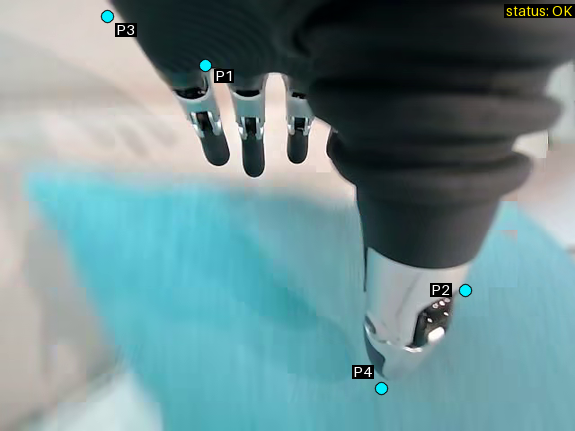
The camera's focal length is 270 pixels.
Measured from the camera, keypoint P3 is 18 cm away.
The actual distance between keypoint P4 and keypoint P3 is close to 26 cm.
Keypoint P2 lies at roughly 12 cm from the camera.
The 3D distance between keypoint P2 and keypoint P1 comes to 13 cm.
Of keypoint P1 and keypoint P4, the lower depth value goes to keypoint P1.
